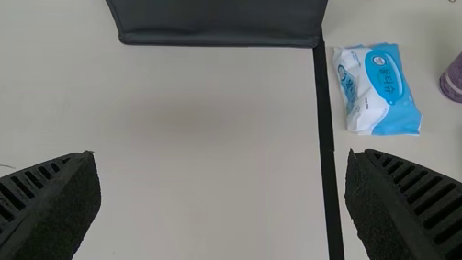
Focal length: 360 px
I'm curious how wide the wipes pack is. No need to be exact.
I'd say 8cm.
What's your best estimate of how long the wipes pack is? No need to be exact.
12cm.
